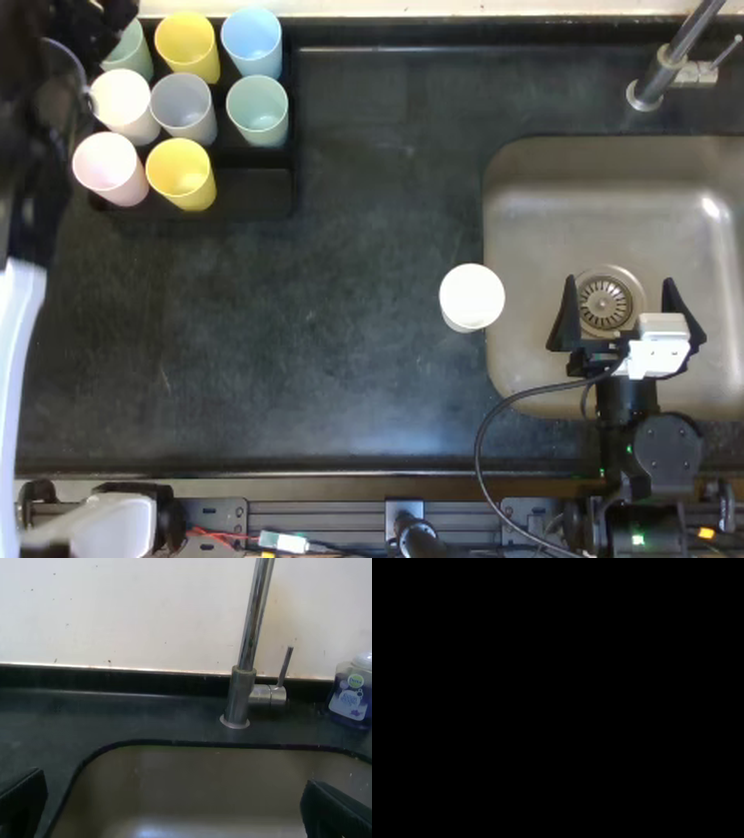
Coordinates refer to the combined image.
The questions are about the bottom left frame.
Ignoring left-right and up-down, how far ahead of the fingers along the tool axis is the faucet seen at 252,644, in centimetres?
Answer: Around 30.0 centimetres
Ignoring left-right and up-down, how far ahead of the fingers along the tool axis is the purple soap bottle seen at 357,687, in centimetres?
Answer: Around 31.8 centimetres
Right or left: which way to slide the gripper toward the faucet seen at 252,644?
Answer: Right
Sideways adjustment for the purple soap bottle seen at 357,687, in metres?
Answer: Right by 0.292 metres
